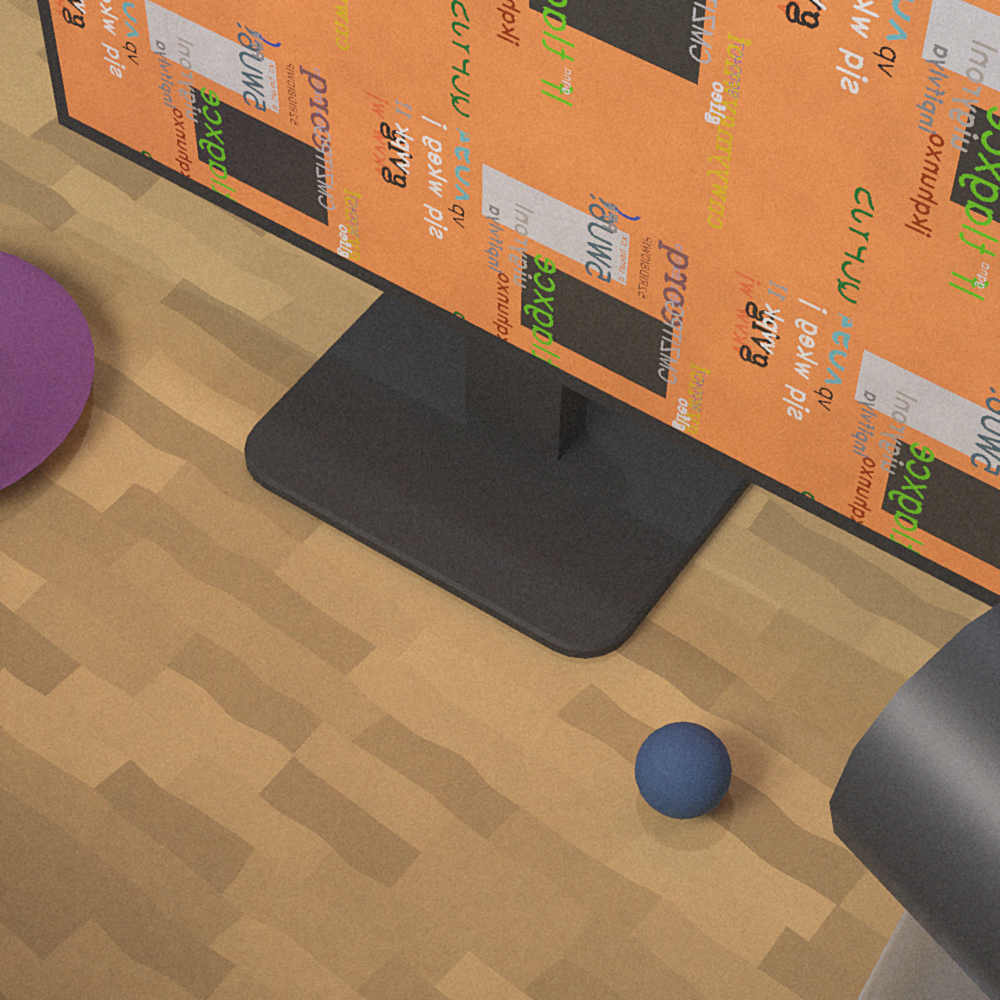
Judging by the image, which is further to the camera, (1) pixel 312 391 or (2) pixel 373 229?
(1) pixel 312 391

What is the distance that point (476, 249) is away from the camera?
109.7 cm

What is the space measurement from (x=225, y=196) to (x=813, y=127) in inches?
14.52

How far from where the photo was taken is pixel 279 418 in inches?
47.55

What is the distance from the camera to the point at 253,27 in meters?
1.082

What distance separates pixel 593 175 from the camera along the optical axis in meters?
1.014

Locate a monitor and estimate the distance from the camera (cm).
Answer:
(604, 261), 104.9 cm

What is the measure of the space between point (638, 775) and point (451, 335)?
28.4 centimetres

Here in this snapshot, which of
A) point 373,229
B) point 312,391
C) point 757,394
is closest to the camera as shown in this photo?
point 757,394

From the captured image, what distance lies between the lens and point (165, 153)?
1193 millimetres

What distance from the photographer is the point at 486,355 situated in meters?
1.167

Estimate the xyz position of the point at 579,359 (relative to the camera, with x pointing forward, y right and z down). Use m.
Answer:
(1.108, 0.036, -0.064)

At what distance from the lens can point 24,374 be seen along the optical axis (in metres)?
1.230

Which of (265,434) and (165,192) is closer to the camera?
(265,434)

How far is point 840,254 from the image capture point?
0.959m

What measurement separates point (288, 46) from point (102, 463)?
0.244 metres

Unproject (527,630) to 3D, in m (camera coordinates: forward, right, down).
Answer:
(1.135, 0.013, 0.061)

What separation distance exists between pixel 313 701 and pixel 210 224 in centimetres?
31.2
